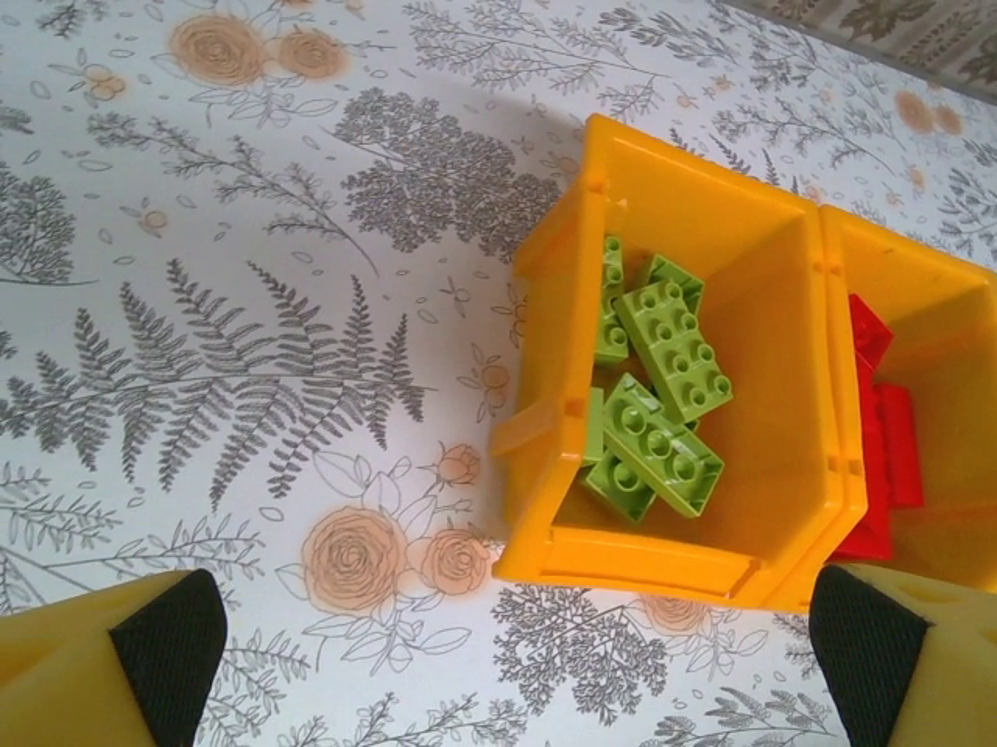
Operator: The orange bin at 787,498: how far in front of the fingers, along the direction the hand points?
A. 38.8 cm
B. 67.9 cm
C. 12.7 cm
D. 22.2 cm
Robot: C.
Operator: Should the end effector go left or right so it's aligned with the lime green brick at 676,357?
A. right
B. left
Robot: A.
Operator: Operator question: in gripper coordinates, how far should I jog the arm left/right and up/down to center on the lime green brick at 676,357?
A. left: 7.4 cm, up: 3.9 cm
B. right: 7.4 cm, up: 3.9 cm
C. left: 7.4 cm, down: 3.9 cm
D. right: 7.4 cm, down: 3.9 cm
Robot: D.
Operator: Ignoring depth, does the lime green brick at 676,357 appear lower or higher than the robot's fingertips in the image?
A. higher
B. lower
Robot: A.
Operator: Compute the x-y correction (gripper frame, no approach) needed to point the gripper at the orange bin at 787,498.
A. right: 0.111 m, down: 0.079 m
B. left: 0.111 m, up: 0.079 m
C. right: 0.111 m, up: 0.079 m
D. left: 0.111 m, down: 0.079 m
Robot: A.
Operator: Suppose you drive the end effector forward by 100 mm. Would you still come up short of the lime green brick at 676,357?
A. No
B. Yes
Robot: B.
